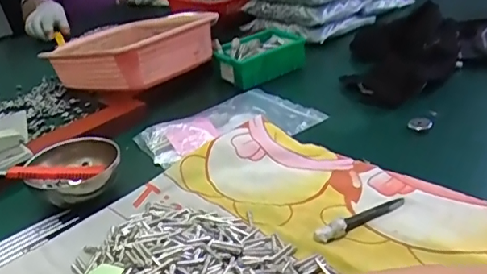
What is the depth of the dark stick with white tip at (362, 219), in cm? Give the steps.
Edge pixels: (316, 241), (403, 197)
True span ≈ 9.8 cm
Apparent span = √((403 - 316)² + (241 - 197)²) = 97 px
Focal length ≈ 510 px
Distance from the camera = focal length · true span / apparent span = 510 · 9.8 / 97 = 51.5 cm
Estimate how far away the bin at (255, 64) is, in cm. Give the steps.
Edge pixels: (216, 69), (305, 40)
True span ≈ 16.3 cm
Apparent span = √((305 - 216)² + (69 - 40)²) = 94 px
Distance from the camera = focal length · true span / apparent span = 510 · 16.3 / 94 = 88.4 cm
